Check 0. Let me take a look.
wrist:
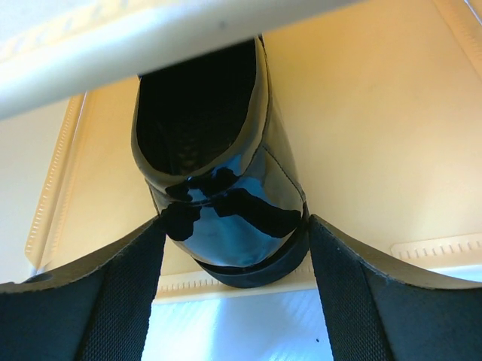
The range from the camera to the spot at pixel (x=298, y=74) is 23.7 centimetres.
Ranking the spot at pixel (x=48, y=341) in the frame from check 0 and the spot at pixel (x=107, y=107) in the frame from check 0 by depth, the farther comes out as the spot at pixel (x=107, y=107) in the frame from check 0.
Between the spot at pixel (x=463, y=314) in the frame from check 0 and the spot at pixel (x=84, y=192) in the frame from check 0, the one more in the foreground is the spot at pixel (x=463, y=314) in the frame from check 0.
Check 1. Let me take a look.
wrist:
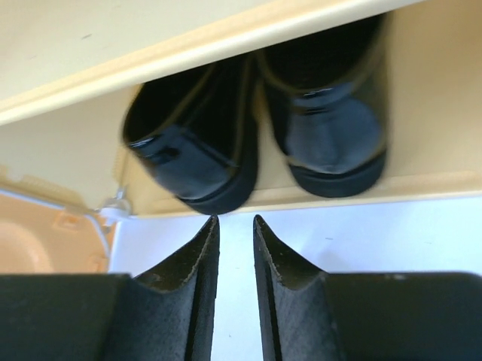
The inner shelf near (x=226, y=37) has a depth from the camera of 8.4 centimetres.
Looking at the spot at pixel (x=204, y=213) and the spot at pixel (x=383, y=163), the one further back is the spot at pixel (x=204, y=213).
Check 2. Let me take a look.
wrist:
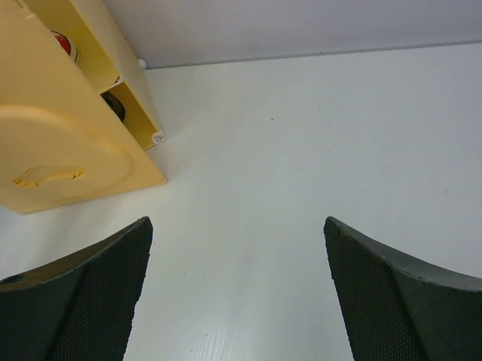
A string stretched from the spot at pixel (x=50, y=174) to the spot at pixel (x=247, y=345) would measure 42.7 centimetres.
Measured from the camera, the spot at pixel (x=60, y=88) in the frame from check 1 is 11.6 centimetres away.
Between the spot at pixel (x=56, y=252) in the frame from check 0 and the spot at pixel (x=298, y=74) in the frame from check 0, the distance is 24.7 centimetres.
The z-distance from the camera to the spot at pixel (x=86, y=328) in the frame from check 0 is 7.3 centimetres.
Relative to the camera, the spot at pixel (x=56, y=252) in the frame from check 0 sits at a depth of 24.1 centimetres.
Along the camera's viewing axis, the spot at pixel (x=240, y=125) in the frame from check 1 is 22.8 centimetres out.
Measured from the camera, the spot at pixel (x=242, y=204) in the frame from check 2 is 49.6 centimetres away.
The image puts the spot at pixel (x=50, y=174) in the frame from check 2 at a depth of 50.7 centimetres.
